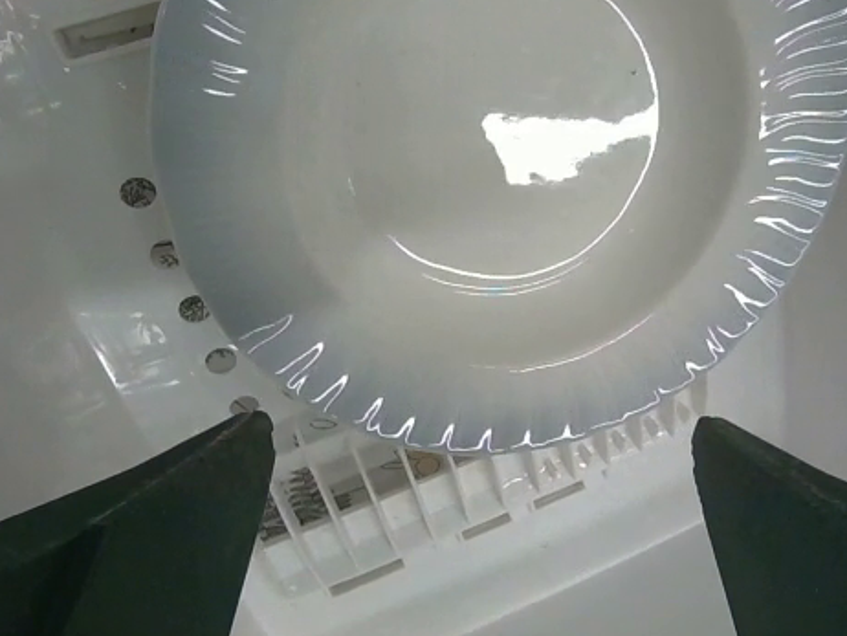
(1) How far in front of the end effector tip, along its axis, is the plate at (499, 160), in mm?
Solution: 99 mm more.
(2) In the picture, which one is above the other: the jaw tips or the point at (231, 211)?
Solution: The point at (231, 211) appears above the jaw tips in the picture.
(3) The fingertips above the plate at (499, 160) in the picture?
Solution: No.
